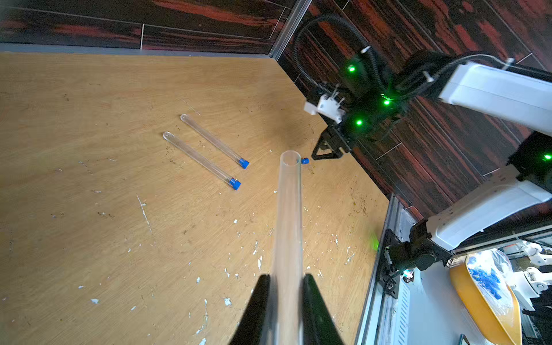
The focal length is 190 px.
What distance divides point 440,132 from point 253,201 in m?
0.636

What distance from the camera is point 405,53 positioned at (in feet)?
1.938

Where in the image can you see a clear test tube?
[289,209]

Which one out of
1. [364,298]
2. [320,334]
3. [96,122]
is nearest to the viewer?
[320,334]

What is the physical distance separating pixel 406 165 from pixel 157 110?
0.779 m

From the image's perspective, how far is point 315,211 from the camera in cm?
48.8

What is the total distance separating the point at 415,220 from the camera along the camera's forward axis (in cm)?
77.5

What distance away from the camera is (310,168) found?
570 mm

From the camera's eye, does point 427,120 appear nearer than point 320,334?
No

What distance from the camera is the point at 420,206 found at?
2.443ft

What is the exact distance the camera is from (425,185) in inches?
27.75

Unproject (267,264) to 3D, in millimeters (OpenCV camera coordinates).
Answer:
(-28, 151, 347)

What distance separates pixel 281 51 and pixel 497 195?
2.487 feet

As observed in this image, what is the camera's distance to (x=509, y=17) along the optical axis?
18.26 inches

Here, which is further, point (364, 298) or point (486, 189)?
point (364, 298)

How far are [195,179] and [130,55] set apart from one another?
0.291 m

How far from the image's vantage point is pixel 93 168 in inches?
10.63

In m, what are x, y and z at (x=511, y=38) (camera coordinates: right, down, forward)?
(0.562, -0.316, 0.476)
